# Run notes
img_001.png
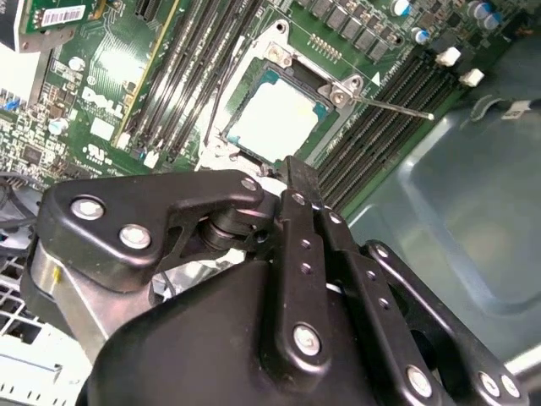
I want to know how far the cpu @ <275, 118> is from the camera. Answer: It's about 0.211 meters away.
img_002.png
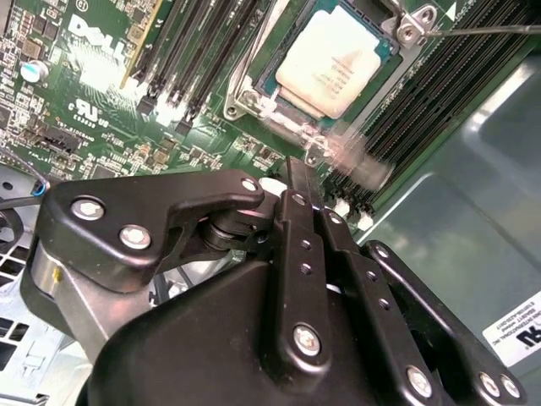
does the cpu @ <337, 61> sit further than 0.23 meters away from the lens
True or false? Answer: False.
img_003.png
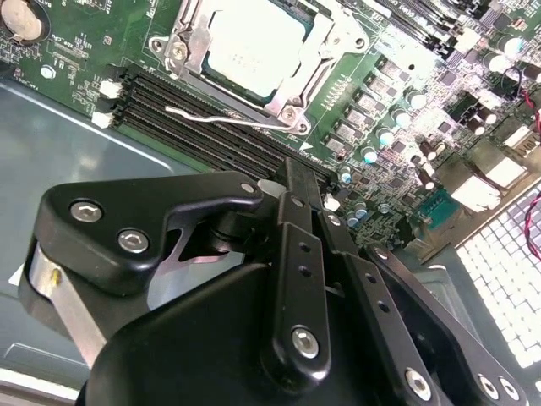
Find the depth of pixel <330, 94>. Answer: The depth is 0.192 meters.
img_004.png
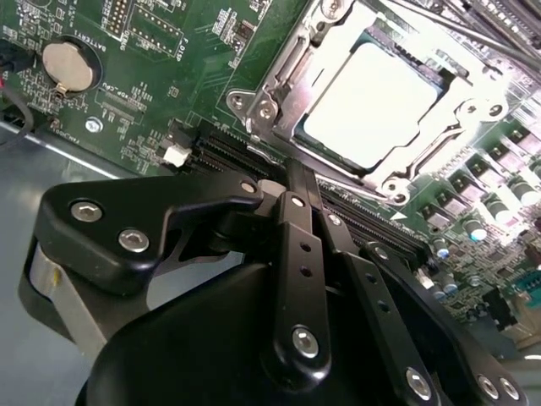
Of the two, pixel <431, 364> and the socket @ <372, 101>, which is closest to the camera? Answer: Going with pixel <431, 364>.
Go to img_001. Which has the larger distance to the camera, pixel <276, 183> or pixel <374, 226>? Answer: Pixel <374, 226> is the farther one.
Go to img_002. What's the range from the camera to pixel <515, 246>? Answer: About 0.146 meters.
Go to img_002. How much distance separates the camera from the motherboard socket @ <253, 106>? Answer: It's about 0.177 meters away.
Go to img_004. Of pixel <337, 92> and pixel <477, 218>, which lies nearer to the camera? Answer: Pixel <337, 92>.
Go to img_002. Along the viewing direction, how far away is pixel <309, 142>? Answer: It's roughly 0.191 meters from the lens.
